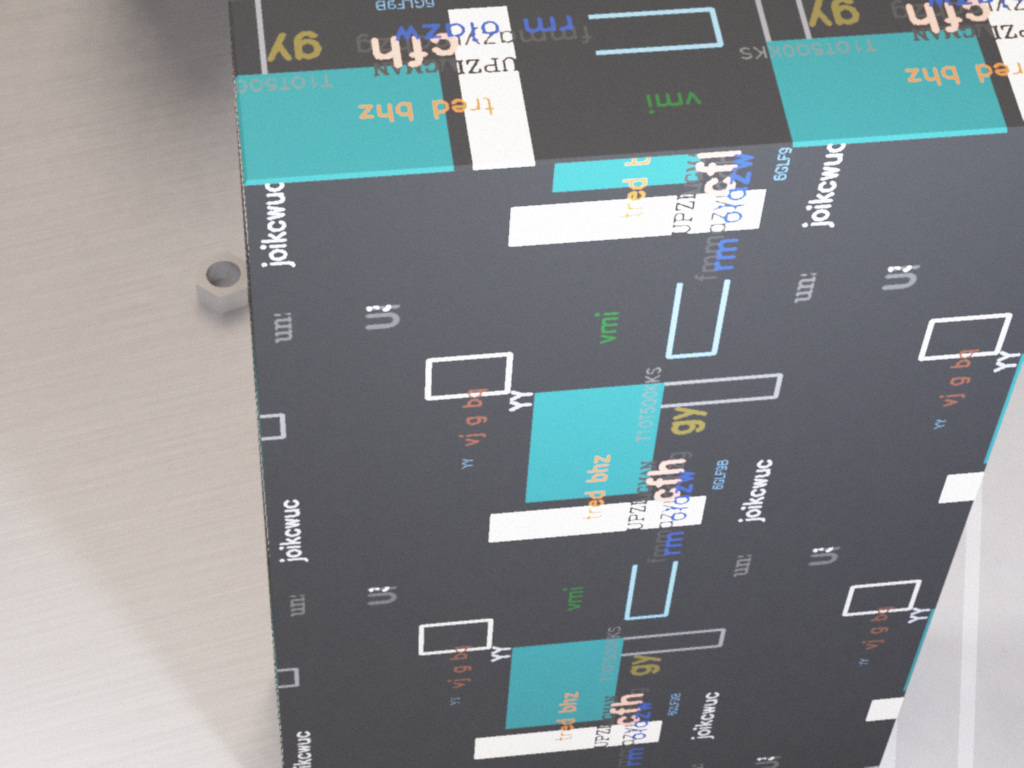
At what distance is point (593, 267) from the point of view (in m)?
0.570

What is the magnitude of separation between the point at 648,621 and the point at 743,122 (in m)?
0.205

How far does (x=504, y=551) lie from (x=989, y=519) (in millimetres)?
265

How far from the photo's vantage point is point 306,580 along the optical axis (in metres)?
0.665

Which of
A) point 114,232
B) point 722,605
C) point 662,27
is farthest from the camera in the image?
point 114,232

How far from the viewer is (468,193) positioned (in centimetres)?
54.3

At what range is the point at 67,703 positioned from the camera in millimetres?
806

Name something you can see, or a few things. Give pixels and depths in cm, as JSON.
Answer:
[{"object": "nut", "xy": [219, 271], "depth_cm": 91.2}]

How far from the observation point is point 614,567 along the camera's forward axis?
68.1cm

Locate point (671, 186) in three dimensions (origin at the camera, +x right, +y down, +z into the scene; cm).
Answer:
(3.6, -4.5, 55.0)

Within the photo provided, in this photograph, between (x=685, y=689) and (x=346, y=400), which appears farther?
(x=685, y=689)

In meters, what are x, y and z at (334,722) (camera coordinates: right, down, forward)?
(-0.054, 0.102, 0.732)

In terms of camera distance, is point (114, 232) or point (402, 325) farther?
point (114, 232)

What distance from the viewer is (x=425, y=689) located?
723 mm

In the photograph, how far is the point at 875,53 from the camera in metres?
0.562

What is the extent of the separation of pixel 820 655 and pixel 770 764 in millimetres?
70

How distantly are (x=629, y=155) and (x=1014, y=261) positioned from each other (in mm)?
110

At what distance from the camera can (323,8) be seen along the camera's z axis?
56.3 centimetres
